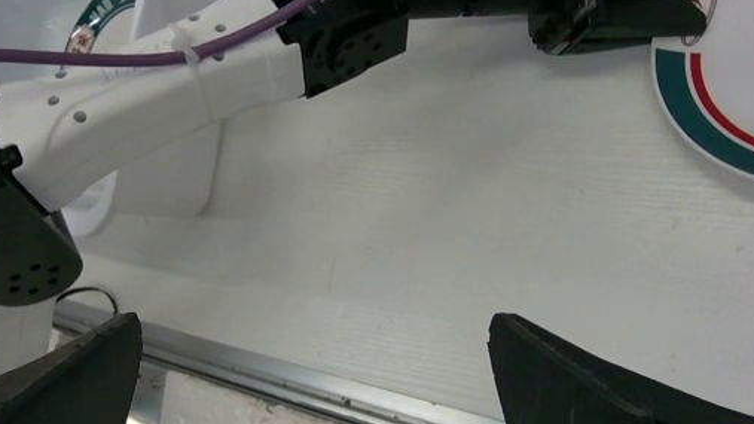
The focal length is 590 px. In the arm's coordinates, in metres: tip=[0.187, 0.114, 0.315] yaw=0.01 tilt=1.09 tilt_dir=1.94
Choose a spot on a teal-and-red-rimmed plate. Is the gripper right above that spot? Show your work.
Teal-and-red-rimmed plate: pixel (723, 78)
Spot straight below the gripper: (568, 320)
Offset right in the image ≈ 0.107 m
Offset up in the image ≈ 0.155 m
Image right, in the arm's axes = (cos(yaw), sin(yaw)) = (cos(0.01), sin(0.01)) = (1.000, 0.010)
Image up, in the arm's axes = (-sin(yaw), cos(yaw)) = (-0.010, 1.000)
Move = offset right × image right + offset up × image up = 0.107 × (1.000, 0.010) + 0.155 × (-0.010, 1.000) = (0.105, 0.156) m
Target = tip + move = (0.187, 0.114) + (0.105, 0.156) = (0.292, 0.270) m
Distance to move = √(0.105² + 0.156²) = 0.188 m
Lined up (within 0.02 m)? 0.188 ≥ 0.02, so no
